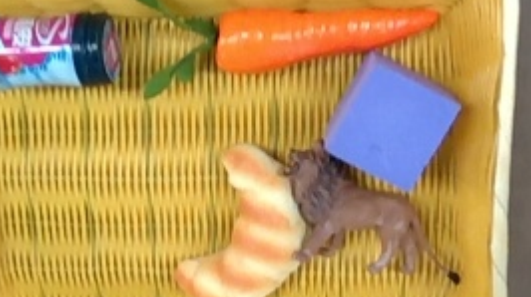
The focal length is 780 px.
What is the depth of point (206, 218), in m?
0.55
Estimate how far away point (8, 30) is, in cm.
48.5
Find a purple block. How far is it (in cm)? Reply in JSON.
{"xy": [392, 120], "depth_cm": 45.8}
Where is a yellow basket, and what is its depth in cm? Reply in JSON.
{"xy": [60, 204], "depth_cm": 55.5}
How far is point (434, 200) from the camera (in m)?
0.52
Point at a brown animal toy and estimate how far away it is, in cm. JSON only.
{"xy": [334, 206], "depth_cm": 50.4}
